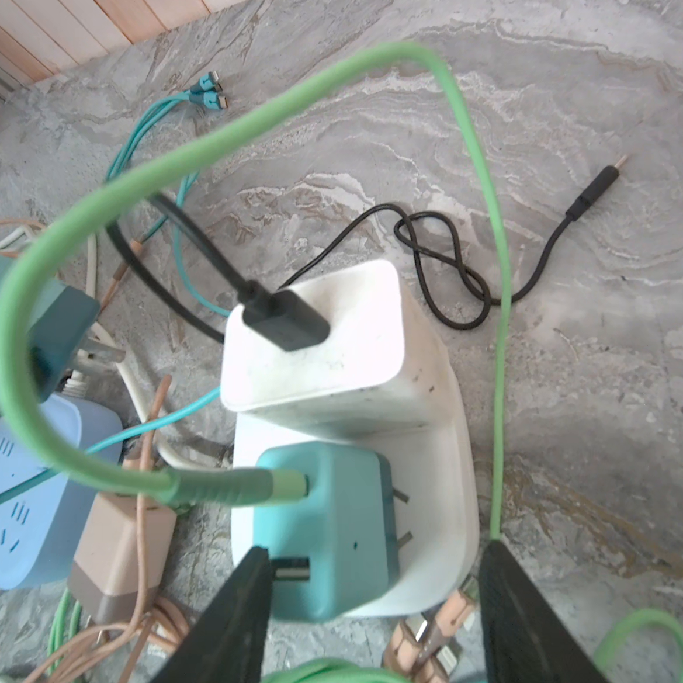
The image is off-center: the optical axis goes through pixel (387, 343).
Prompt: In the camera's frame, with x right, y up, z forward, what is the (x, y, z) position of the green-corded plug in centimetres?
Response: (-1.0, -4.4, 9.8)

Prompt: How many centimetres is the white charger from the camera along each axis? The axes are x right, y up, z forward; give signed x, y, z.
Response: (0.0, 0.3, 9.6)

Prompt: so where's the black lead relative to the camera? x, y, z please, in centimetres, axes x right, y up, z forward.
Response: (5.2, 2.4, 17.9)

